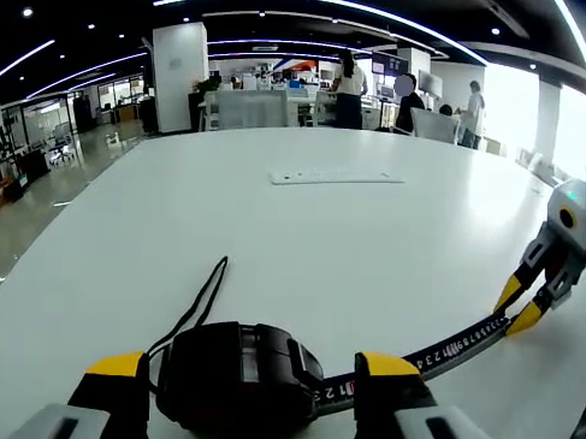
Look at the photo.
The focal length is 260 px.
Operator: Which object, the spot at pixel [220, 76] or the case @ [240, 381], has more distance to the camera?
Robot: Of the spot at pixel [220, 76] and the case @ [240, 381], the more remote from the camera is the spot at pixel [220, 76].
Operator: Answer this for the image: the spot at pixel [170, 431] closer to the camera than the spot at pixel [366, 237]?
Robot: yes
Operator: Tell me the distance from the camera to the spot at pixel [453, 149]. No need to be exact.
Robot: The spot at pixel [453, 149] appears at a camera distance of 42 inches.
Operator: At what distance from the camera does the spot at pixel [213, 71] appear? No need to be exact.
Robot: The depth of the spot at pixel [213, 71] is 216 inches.
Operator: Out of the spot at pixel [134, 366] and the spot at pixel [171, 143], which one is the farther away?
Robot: Measured from the camera, the farther of the spot at pixel [134, 366] and the spot at pixel [171, 143] is the spot at pixel [171, 143].
